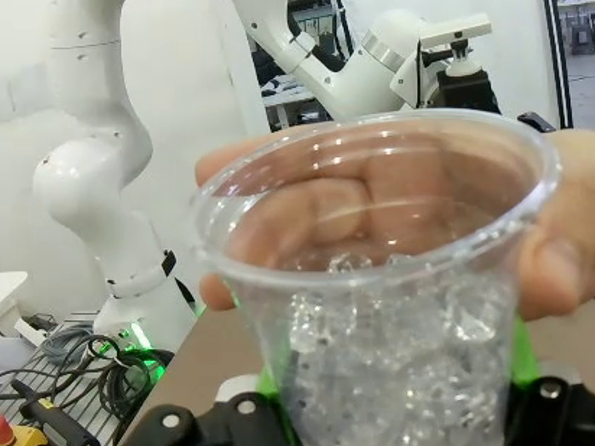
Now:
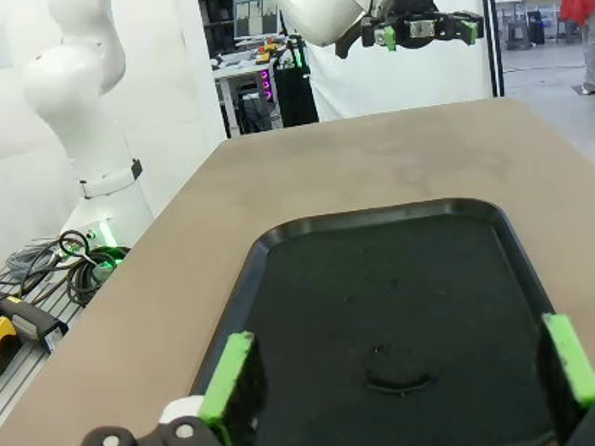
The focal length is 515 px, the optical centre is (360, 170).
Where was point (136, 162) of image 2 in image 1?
[168, 255]
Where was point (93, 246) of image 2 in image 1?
[124, 347]
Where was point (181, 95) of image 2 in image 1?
[229, 139]
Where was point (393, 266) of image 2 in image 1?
out of view
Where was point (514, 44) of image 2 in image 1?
[579, 48]
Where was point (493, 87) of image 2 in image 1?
[559, 112]
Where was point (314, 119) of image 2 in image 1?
hidden
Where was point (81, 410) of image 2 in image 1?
out of view
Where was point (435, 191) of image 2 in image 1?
hidden
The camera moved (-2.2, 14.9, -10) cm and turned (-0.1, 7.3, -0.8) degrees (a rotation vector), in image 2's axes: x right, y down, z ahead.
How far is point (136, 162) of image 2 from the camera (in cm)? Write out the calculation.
Same point in image 1: (168, 255)
Lens distortion: too large to triangulate
Depth: about 85.8 cm
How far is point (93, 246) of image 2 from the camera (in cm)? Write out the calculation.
Same point in image 1: (124, 347)
Lens distortion: too large to triangulate
Depth: about 78.6 cm
